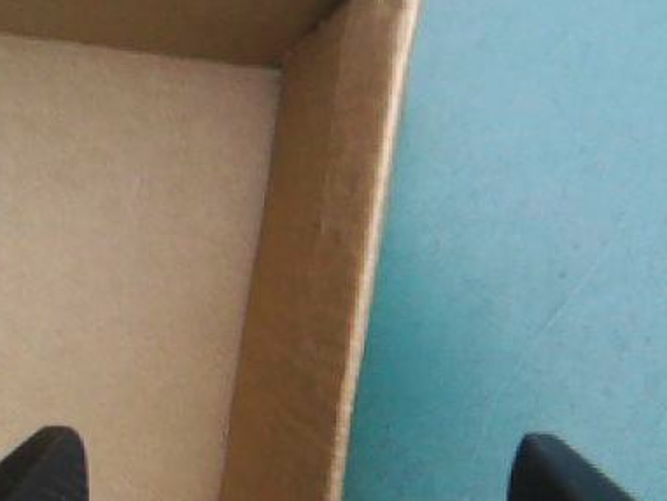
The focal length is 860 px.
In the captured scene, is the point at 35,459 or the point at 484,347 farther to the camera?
the point at 484,347

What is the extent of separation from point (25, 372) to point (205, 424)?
6.0 cm

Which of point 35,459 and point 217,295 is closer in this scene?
point 35,459

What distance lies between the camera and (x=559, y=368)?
0.264m

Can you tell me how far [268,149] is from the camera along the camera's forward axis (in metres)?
0.265

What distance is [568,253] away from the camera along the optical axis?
0.265 meters

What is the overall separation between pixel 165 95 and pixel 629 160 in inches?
5.59

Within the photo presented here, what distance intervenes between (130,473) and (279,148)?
11.1 cm

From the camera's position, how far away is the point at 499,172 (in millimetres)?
267

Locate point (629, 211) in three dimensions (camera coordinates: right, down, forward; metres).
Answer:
(0.088, -0.012, 0.265)

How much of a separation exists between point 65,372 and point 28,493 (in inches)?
7.07

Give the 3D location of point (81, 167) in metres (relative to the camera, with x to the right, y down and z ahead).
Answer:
(-0.079, -0.026, 0.269)

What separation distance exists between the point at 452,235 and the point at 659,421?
3.20 inches

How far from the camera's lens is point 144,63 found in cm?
26.7

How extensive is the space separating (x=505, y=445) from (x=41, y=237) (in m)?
0.157

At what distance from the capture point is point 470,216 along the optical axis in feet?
0.876

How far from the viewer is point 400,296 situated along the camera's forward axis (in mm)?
267

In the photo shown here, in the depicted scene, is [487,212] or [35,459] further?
[487,212]

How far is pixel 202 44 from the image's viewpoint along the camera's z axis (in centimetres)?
24.9

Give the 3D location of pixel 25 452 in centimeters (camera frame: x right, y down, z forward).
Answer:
(-3.8, 2.5, 10.6)

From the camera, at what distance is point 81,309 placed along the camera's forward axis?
26.9 centimetres
